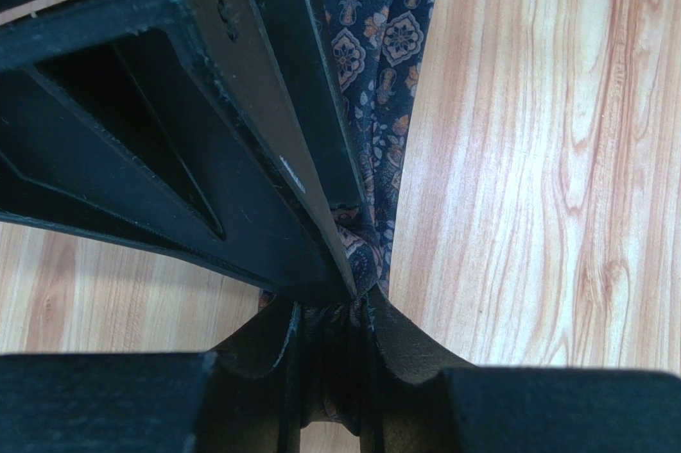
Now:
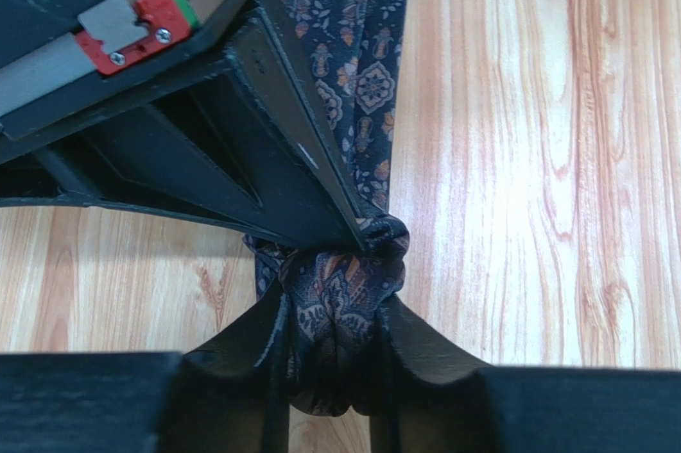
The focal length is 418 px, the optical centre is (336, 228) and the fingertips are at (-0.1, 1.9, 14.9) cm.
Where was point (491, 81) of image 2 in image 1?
[522, 44]
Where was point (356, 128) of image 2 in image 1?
[378, 80]
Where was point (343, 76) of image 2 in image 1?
[371, 27]
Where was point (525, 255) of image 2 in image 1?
[533, 226]
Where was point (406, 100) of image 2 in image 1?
[433, 55]
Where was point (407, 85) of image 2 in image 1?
[435, 40]
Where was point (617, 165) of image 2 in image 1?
[637, 144]
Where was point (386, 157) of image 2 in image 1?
[406, 112]
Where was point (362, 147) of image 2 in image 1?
[383, 98]
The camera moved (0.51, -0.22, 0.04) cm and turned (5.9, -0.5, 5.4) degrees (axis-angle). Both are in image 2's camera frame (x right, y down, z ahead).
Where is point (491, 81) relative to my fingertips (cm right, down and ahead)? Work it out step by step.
Match in image 1: (522, 44)
Lens distortion: small
With the camera's turn undone = (522, 44) rotated by (-5.9, 0.5, -5.4) degrees = (503, 77)
Parallax in x = 503 - 491 = 12 px
Pixels from centre = 503 - 336 = 167 px
Depth = (focal length × move right - pixels from centre × move ahead) / parallax = (418 × 0.51 - 167 × 0.04) / 12 = (213.18 - 6.68) / 12 = 206.5 / 12 = 17.2 cm
Right of the camera = (x - centre x) × depth / focal length = (491 - 336) × 17.2 / 418 = 6.4 cm
Down from the camera = (y - centre y) × depth / focal length = (81 - 228) × 17.2 / 418 = -6.0 cm
From the fingertips = (right, down, depth) - fingertips = (6.4, -6.0, 17.2) - (-0.1, 1.9, 14.9) = (6.5, -7.9, 2.3) cm
Between the fingers? no
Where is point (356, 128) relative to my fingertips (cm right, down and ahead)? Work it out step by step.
Match in image 1: (378, 80)
Lens distortion: small
With the camera's turn undone = (378, 80) rotated by (-5.9, 0.5, -5.4) degrees = (369, 123)
Parallax in x = 369 - 356 = 13 px
Pixels from centre = 369 - 336 = 33 px
Depth = (focal length × move right - pixels from centre × move ahead) / parallax = (418 × 0.51 - 33 × 0.04) / 13 = (213.18 - 1.32) / 13 = 211.86 / 13 = 16.3 cm
Right of the camera = (x - centre x) × depth / focal length = (356 - 336) × 16.3 / 418 = 0.8 cm
Down from the camera = (y - centre y) × depth / focal length = (128 - 228) × 16.3 / 418 = -3.9 cm
From the fingertips = (right, down, depth) - fingertips = (0.8, -3.9, 16.3) - (-0.1, 1.9, 14.9) = (0.9, -5.8, 1.4) cm
Between the fingers? no
